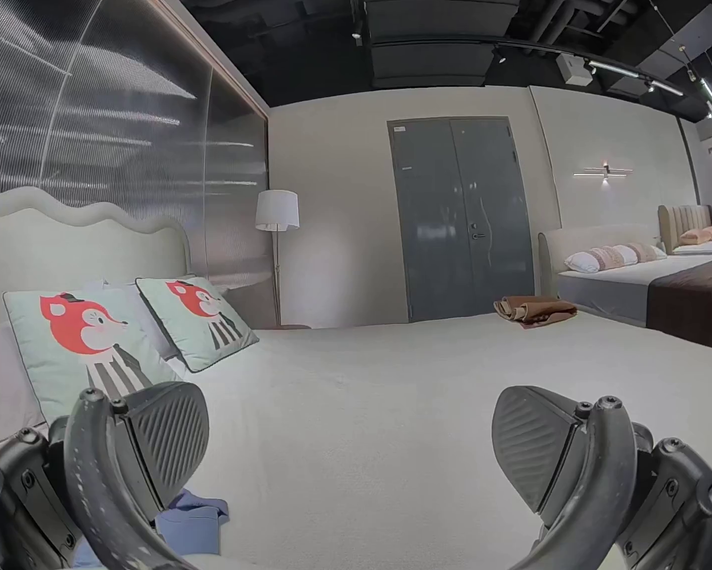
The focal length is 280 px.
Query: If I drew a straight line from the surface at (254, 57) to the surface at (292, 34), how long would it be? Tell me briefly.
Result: Roughly 0.68 m in a straight line.
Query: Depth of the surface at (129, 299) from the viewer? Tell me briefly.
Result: Approximately 0.82 m.
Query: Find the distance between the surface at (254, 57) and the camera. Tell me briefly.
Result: 2.81 m.
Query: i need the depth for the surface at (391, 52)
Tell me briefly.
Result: 2.08 m, roughly.
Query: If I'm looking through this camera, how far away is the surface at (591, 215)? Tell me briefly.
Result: The depth is 2.57 m.
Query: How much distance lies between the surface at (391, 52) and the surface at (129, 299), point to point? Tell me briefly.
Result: I get 2.86 m.
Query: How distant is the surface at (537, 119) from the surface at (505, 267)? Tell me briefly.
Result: They're about 1.88 m apart.
